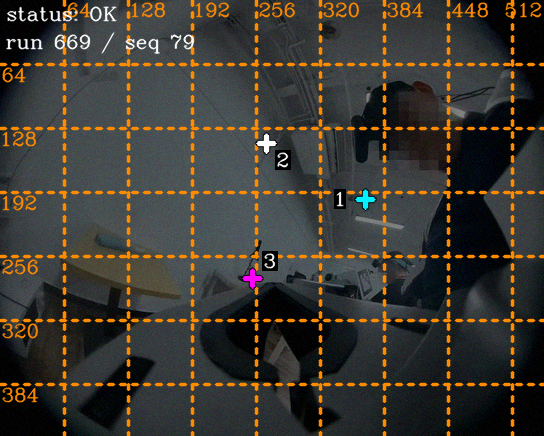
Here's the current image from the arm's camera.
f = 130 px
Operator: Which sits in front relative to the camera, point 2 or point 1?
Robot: Point 2
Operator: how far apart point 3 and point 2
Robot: 206 cm
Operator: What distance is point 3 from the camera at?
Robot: 197 cm
